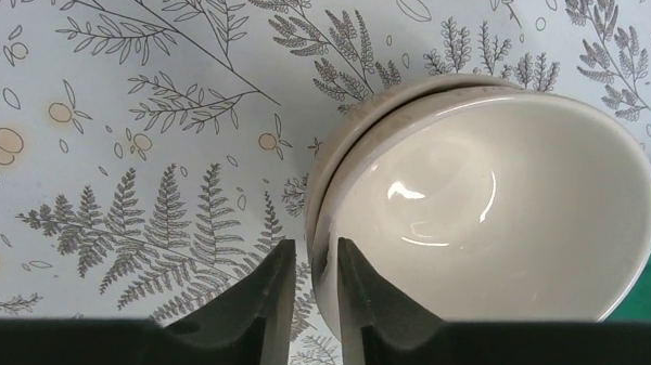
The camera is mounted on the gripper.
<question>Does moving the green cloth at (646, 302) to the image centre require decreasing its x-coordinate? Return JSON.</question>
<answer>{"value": "yes"}</answer>
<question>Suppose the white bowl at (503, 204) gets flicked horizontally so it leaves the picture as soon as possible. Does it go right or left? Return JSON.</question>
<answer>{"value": "right"}</answer>
